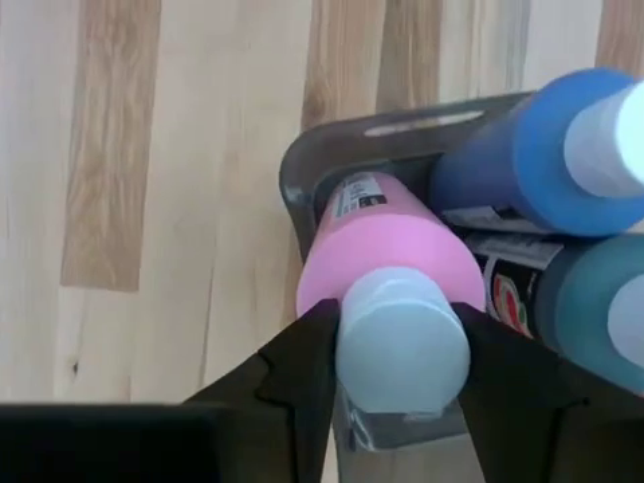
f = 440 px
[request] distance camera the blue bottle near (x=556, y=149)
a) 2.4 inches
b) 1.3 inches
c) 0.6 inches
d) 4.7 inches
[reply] d
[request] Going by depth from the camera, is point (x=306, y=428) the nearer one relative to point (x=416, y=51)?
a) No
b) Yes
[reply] b
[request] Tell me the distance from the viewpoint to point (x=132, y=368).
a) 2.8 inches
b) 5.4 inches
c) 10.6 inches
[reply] c
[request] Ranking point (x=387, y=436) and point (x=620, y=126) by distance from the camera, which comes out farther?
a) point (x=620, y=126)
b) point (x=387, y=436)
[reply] b
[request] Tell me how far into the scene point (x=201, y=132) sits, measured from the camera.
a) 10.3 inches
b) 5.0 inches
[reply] a
